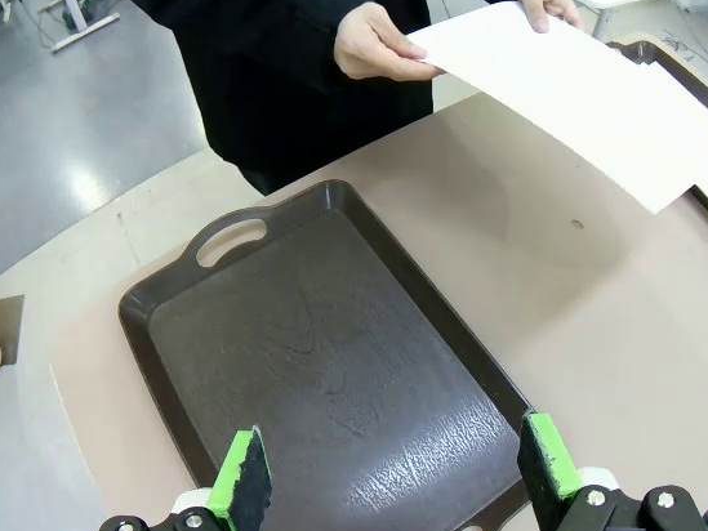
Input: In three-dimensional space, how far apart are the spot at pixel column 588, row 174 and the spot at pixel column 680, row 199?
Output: 15.1 centimeters
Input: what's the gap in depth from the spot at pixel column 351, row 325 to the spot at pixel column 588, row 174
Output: 9.8 centimeters
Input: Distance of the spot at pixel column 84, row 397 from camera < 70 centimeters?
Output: yes
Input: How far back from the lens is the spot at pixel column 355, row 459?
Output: 39.9 centimeters
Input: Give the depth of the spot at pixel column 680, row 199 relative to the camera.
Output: 54.1 centimeters
